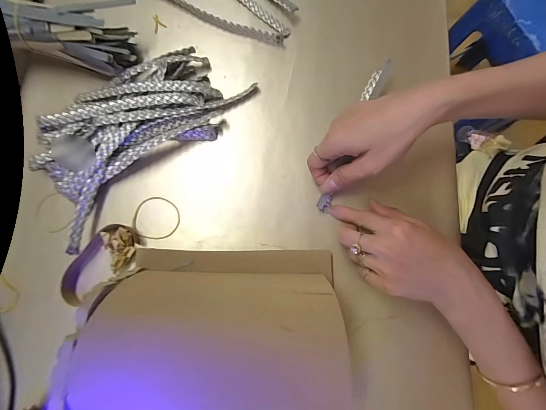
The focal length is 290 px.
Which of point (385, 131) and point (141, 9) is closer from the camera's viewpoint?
point (385, 131)

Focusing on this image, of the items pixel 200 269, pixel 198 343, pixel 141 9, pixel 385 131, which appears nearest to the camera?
pixel 198 343

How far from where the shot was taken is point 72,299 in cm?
29.9

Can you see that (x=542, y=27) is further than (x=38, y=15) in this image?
Yes

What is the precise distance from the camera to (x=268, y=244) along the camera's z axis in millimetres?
319

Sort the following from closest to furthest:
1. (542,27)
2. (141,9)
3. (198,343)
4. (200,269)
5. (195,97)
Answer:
(198,343) → (200,269) → (195,97) → (141,9) → (542,27)

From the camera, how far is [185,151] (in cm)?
34.6

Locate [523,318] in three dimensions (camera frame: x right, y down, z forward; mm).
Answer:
(226, 102, 262)

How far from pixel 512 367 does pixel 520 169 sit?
19.8 cm

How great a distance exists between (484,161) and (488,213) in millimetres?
102

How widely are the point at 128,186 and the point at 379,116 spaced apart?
279mm

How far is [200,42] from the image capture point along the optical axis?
0.367 meters

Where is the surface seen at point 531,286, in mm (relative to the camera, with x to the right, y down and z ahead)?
(233, 73, 261)

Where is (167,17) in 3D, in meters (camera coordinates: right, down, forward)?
(-0.135, -0.241, 0.373)

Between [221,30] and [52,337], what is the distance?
1.353 feet

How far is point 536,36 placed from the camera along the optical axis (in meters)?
0.663

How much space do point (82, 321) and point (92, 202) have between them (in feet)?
0.489

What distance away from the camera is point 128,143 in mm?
335

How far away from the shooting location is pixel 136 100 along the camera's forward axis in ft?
1.064

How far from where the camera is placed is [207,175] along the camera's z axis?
1.113ft

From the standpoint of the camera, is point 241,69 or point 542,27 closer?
point 241,69

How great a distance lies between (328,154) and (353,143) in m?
0.027

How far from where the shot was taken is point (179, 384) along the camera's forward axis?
0.213 m
